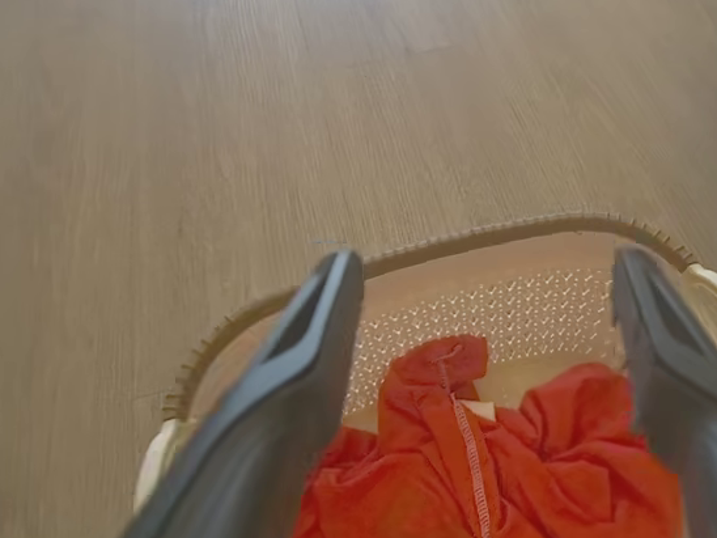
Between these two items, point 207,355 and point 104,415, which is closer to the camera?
point 207,355

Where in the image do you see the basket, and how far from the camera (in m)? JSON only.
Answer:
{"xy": [512, 234], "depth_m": 0.364}

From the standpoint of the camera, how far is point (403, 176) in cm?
58.8

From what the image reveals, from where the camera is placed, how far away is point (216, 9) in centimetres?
74.9

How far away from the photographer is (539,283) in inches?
15.85

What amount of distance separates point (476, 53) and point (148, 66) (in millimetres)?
344

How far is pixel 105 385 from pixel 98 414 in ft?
0.071

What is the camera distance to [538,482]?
0.382m

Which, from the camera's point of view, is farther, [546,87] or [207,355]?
[546,87]

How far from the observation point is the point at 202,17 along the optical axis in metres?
0.745

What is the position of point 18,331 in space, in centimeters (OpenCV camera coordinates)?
(-26.0, 4.6, 57.6)

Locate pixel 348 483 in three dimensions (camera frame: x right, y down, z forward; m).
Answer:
(-0.004, 0.131, 0.423)

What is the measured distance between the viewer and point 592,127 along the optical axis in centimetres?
58.6

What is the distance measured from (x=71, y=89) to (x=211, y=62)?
14.0 cm

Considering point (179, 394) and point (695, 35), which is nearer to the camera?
point (179, 394)

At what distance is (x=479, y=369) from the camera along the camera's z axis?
1.466ft

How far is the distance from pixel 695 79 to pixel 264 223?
45.2cm

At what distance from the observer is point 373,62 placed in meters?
0.671

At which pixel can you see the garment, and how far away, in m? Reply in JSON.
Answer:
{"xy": [484, 512], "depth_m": 0.388}
